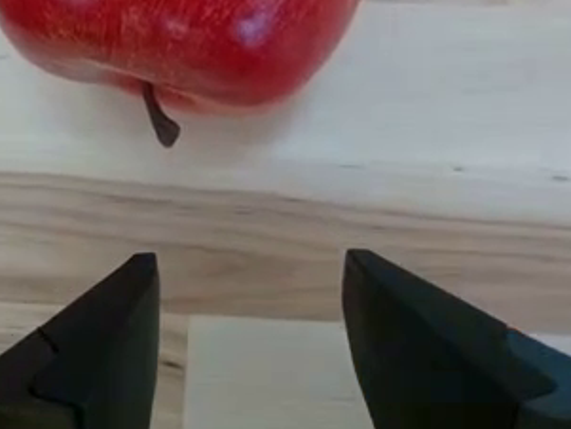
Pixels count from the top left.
I want to know how far the surface at 403,357 is from the camera. (in cm)
Answer: around 8.6 cm
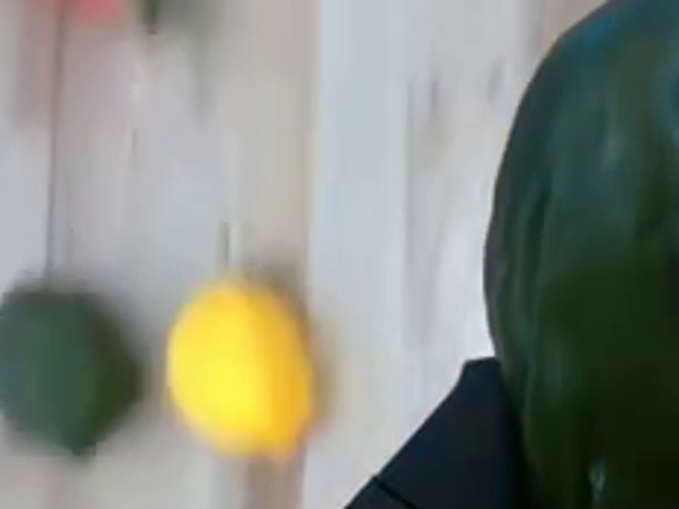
I want to know how far the dark green cucumber at pixel 627,293 is from the camera. (in cm)
Answer: around 7.5 cm
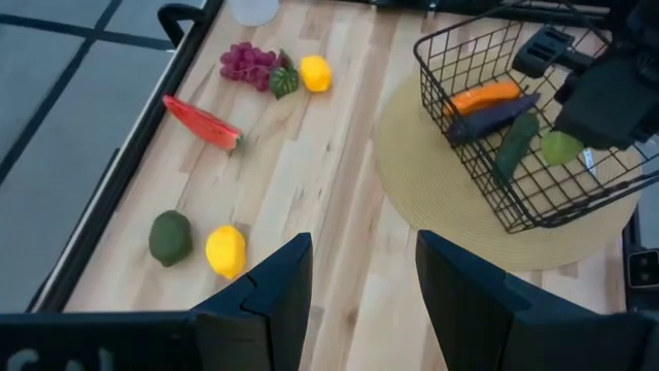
I want to know how far the surface at 638,163 is from the camera. (in cm)
Answer: around 47.2 cm
